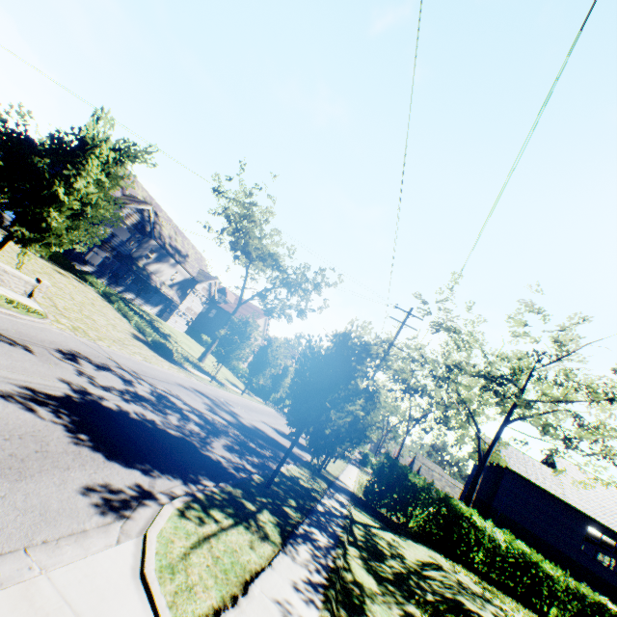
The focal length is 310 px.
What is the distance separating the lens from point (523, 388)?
17.8m

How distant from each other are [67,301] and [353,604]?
19.1m

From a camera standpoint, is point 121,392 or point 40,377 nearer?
point 40,377

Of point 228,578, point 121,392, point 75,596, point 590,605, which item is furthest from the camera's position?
point 590,605

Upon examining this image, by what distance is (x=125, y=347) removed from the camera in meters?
16.6

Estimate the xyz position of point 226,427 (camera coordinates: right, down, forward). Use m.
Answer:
(-3.86, 5.57, 14.45)

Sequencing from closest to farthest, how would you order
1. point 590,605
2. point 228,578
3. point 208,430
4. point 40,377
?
point 228,578 → point 40,377 → point 208,430 → point 590,605

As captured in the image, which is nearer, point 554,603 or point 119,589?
point 119,589

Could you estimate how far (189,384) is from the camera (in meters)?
18.8

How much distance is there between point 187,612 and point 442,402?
83.9 ft

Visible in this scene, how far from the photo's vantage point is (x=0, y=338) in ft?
26.1

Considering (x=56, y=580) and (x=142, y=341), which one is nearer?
(x=56, y=580)

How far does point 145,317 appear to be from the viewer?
30.2 meters

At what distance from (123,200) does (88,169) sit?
72.1 ft

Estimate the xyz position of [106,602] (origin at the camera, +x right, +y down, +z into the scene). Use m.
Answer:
(-2.19, 3.18, 3.35)

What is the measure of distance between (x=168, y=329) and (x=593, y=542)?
51.7 meters

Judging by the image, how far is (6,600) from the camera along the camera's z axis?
2803mm

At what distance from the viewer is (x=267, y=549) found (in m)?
6.33

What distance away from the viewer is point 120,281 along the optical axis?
33031mm

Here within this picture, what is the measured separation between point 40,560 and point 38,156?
1144 centimetres

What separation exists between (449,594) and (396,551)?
7.98ft

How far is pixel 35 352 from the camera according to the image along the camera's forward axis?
8539mm

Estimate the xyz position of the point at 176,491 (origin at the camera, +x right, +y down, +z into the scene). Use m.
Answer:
(-2.77, 3.84, 6.49)
